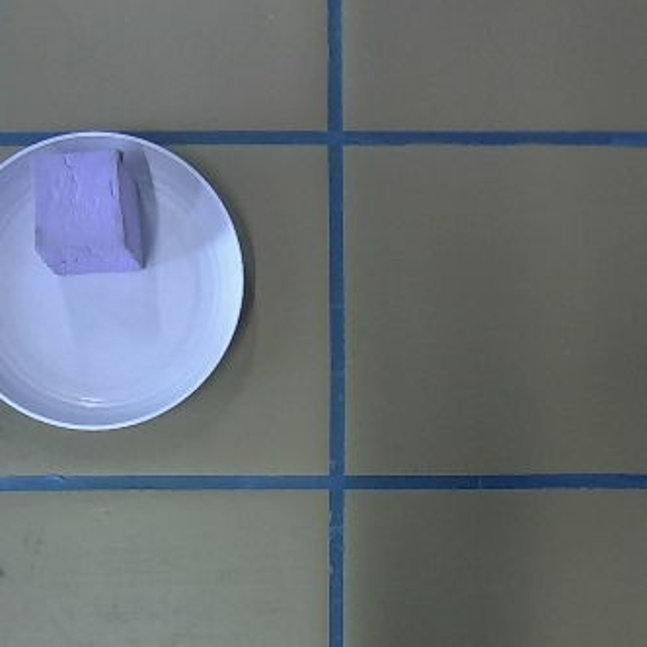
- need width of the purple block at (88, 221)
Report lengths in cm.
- 6.7 centimeters
